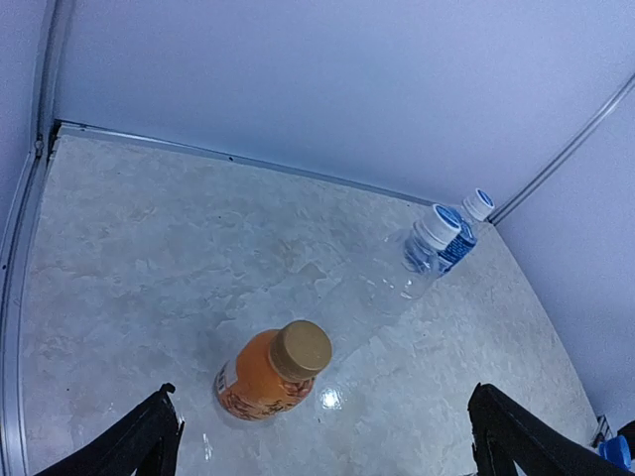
How far from the camera would you say the spot at column 476, row 268 is? In mm, please. Roughly is fine. Don't use digits. -> seven hundred thirty-seven millimetres
Find the distance between the spot at column 39, row 211 and the camera. In mm, please. Roughly is fine. Don't use digits. -> two hundred eighty-seven millimetres
The spot at column 333, row 359 — depth? In mm, please. Roughly is fine. Don't use digits. -> three hundred seventy-five millimetres
Need depth of the spot at column 486, row 180 from the camera. In mm, please. Roughly is fine. Don't use digits. -> eight hundred seventy-five millimetres
How far back from the lens is the spot at column 245, row 242? In mm, please. Roughly is fine. Don't use digits. -> four hundred twenty-two millimetres
The spot at column 476, row 116: less than 270 millimetres from camera? Write 1 for yes and 0 for no. -> 0
Camera-to-spot at column 69, row 225 range? In mm, please. Roughly is fine. Don't use digits. -> two hundred ninety-nine millimetres
